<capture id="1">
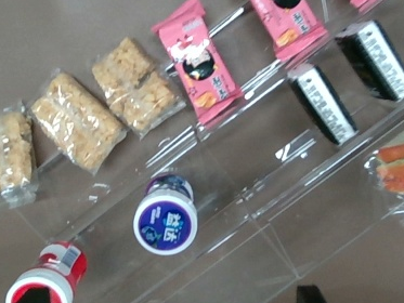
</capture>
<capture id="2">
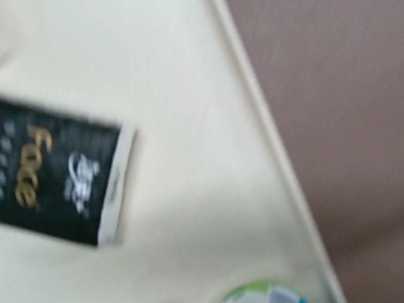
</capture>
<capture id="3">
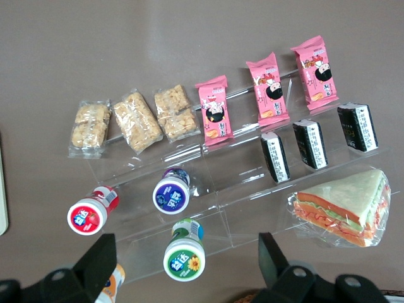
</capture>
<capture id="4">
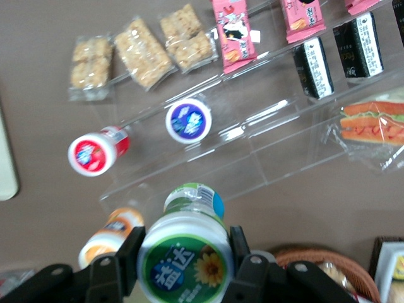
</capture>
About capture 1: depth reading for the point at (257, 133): 0.511 metres
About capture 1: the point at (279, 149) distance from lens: 0.515 metres
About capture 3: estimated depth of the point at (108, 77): 0.493 metres
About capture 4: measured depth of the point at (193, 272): 0.129 metres
